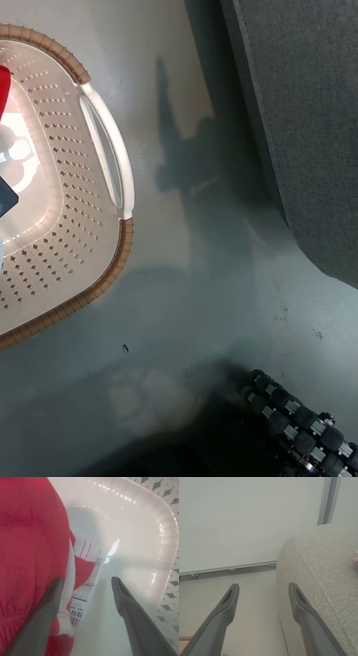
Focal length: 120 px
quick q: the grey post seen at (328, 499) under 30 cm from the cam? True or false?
False.
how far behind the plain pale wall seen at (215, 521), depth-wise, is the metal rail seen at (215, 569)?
Close to 15.9 cm.
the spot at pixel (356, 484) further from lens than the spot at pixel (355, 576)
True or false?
True.
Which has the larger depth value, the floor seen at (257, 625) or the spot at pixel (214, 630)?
I think the floor seen at (257, 625).
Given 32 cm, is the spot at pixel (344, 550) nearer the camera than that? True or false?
True.
